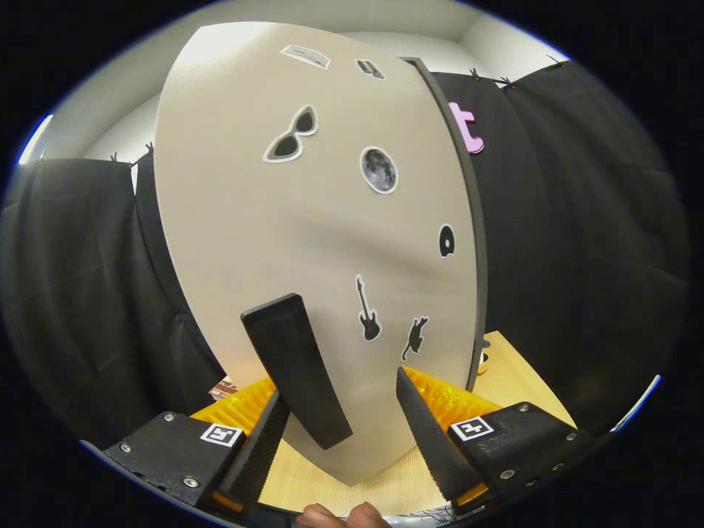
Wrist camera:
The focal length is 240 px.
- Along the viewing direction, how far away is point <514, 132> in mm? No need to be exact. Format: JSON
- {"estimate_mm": 601}
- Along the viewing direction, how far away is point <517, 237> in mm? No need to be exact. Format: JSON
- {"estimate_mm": 698}
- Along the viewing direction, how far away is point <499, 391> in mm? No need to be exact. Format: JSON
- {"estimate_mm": 445}
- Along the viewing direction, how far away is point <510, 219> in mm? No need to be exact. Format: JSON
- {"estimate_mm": 690}
